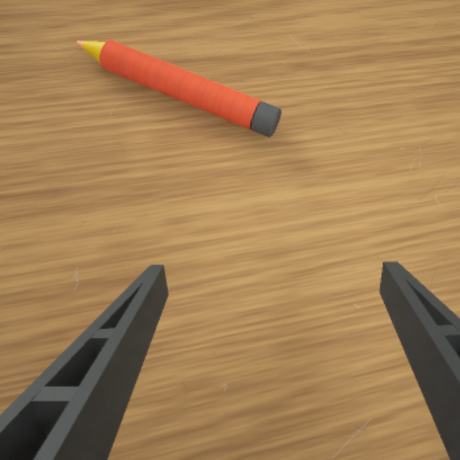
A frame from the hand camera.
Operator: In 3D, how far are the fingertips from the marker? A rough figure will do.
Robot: about 12 cm
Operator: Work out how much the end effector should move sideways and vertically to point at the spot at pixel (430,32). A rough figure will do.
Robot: 11 cm right / 7 cm up
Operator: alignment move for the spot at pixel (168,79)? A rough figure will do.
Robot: 5 cm left / 5 cm up
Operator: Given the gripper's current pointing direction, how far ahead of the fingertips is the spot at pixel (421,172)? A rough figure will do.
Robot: about 10 cm
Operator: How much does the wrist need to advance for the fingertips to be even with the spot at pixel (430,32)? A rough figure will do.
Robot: about 18 cm
